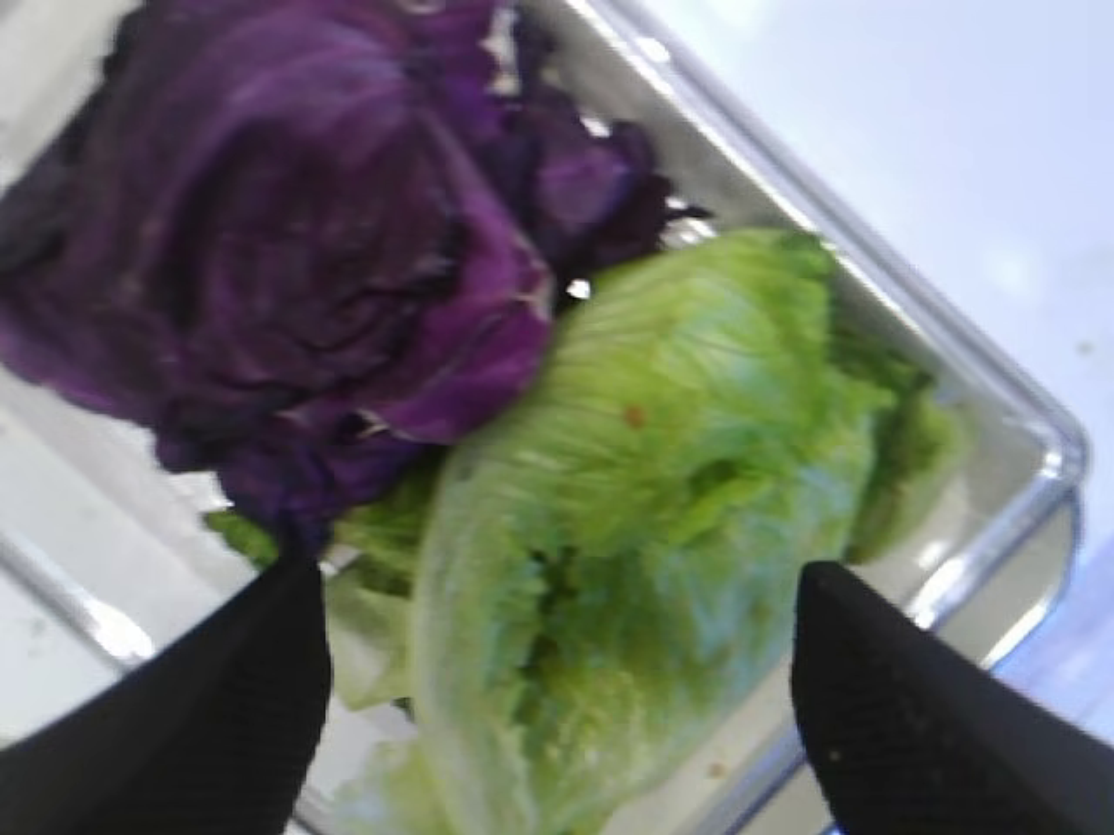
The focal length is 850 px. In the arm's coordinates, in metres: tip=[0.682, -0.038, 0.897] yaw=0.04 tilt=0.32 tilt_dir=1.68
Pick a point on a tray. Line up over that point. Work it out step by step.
Tray: pixel (107, 538)
Going straight down, the gripper lands at: (563, 562)
Gap right in the picture ≈ -0.102 m
Gap up in the picture ≈ -0.005 m (measured in the arm's xy plane; from this camera angle, the point appears above the landing spot)
Picture right, in the arm's axes = (cos(yaw), sin(yaw)) = (cos(0.04), sin(0.04)) = (0.999, 0.040)
Picture up, in the arm's axes = (-sin(yaw), cos(yaw)) = (-0.040, 0.999)
Move = gap right × picture right + gap up × picture up = -0.102 × (0.999, 0.040) + (-0.005) × (-0.040, 0.999) = (-0.102, -0.009) m
Goal = tip + move = (0.682, -0.038) + (-0.102, -0.009) = (0.580, -0.047) m
Length of the move = √((-0.102)² + (-0.009)²) = 0.102 m
Lined up already (within 0.02 m)? 0.102 ≥ 0.02, so no
